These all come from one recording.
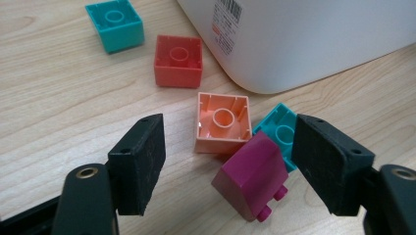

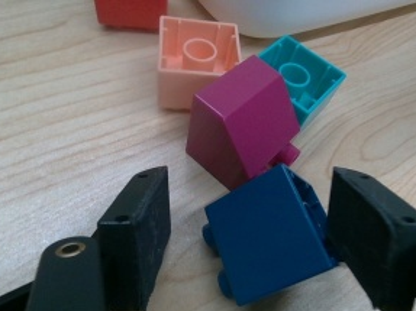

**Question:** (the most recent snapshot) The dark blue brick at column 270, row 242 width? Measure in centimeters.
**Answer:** 3.6 centimetres.

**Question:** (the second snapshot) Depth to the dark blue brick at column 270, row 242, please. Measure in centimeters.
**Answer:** 8.6 centimetres.

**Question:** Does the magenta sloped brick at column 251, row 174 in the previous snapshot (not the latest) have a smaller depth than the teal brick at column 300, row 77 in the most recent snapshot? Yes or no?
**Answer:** Yes.

